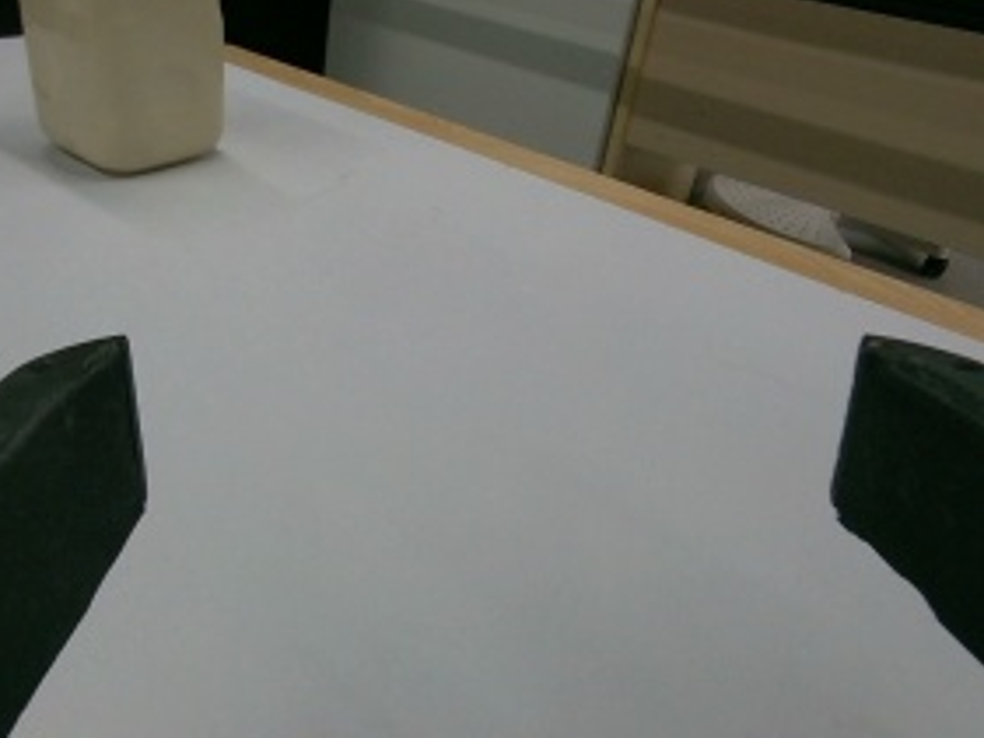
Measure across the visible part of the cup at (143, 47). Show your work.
True span ≈ 9.5 cm
Edge pixels: (31, 53), (223, 44)
Apparent span = √((223 − 31)² + (53 − 44)²) = 192 px
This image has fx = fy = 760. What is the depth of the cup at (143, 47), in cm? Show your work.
Distance = focal length × true span / apparent span = 760 × 9.5 / 192 = 37.6 cm
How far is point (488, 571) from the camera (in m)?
0.203
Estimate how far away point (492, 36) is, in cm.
156.8
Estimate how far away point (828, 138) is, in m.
1.301
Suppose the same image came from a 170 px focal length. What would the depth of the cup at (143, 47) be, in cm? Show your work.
Distance = focal length × true span / apparent span = 170 × 9.5 / 192 = 8.4 cm
